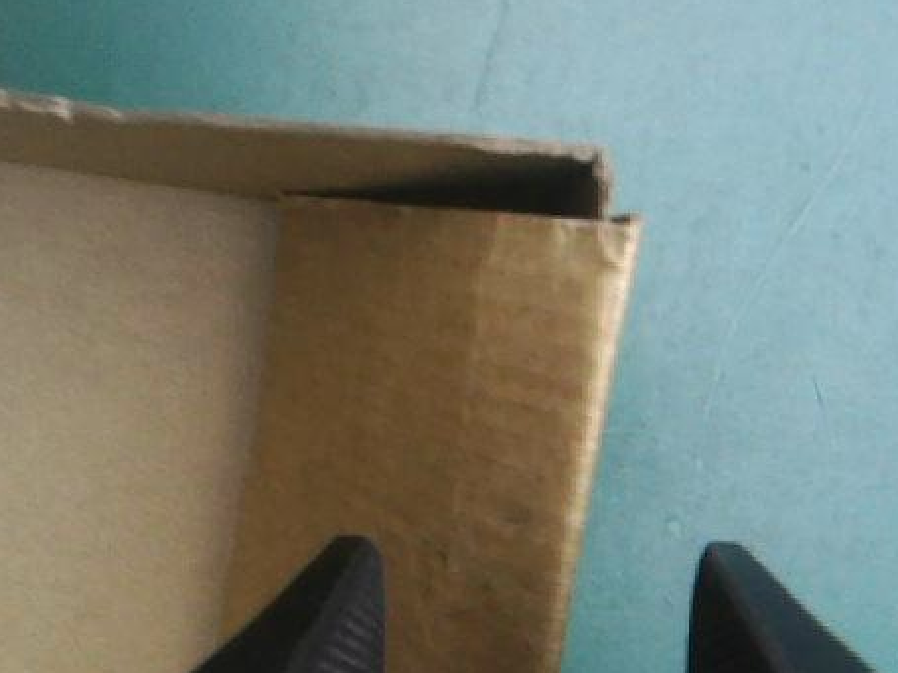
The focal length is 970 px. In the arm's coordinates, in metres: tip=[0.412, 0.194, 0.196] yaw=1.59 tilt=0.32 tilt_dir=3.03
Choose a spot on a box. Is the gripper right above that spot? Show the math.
Box: at (206, 348)
Where the gripper would land: (535, 595)
Offset right in the picture ≈ -0.067 m
Offset up in the picture ≈ 0.028 m
Picture right, in the arm's axes = (cos(yaw), sin(yaw)) = (cos(1.59), sin(1.59)) = (-0.019, 1.000)
Picture up, in the arm's axes = (-sin(yaw), cos(yaw)) = (-1.000, -0.019)
Move = offset right * picture right + offset up * picture up = -0.067 * (-0.019, 1.000) + 0.028 * (-1.000, -0.019) = (-0.027, -0.068) m
Goal = tip + move = (0.412, 0.194) + (-0.027, -0.068) = (0.385, 0.126) m
Distance to move = sqrt((-0.027)^2 + (-0.068)^2) = 0.073 m
Lined up (within 0.02 m)? 0.073 >= 0.02, so no
